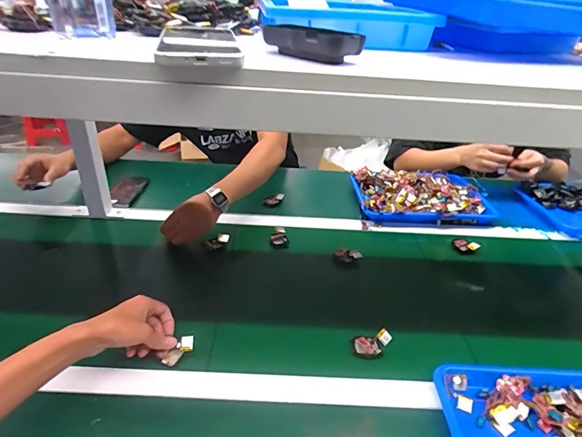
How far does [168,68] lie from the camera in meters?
0.34

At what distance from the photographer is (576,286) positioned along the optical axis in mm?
2025

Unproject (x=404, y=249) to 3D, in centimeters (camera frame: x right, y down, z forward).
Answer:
(26.6, 7.2, 91.7)

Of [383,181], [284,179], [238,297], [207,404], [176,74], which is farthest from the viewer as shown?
[284,179]

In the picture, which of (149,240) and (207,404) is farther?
(149,240)

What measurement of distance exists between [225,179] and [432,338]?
0.52 meters

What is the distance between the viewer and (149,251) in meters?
0.78

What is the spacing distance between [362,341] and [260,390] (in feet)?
0.58

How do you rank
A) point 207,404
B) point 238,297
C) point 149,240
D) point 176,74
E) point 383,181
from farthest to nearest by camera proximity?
1. point 383,181
2. point 149,240
3. point 238,297
4. point 207,404
5. point 176,74

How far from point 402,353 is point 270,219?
43.0 centimetres

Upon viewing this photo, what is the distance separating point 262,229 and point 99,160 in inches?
18.62

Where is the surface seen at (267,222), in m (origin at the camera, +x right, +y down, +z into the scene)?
(-0.055, 0.010, 0.906)

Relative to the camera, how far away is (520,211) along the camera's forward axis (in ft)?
3.21

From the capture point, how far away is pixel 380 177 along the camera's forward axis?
104.9 cm

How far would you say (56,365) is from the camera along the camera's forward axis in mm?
454

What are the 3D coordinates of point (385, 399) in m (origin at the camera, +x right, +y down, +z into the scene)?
(0.129, 0.247, 0.532)

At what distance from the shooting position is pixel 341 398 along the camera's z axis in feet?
1.74

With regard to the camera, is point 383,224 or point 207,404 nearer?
point 207,404

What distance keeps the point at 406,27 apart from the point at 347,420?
1.631ft

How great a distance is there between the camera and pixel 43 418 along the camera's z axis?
0.49m

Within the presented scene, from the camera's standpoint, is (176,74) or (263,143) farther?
(263,143)

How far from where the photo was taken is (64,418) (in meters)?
0.49

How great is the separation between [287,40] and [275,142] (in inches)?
20.32
